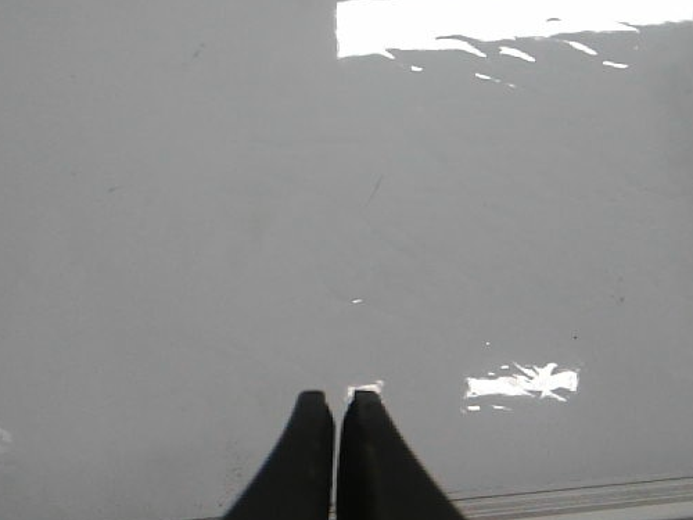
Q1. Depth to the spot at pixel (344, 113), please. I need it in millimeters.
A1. ~299 millimeters.

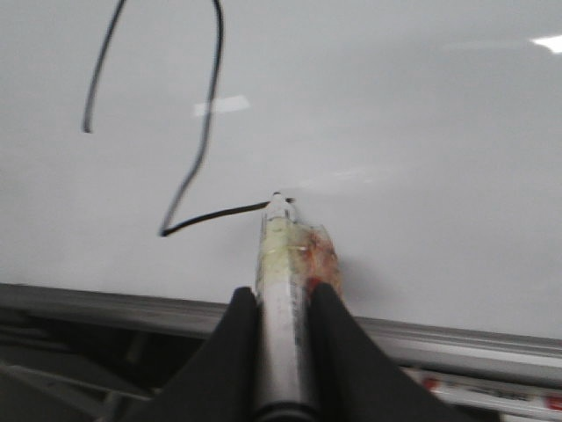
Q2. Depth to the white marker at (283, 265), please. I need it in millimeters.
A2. ~118 millimeters.

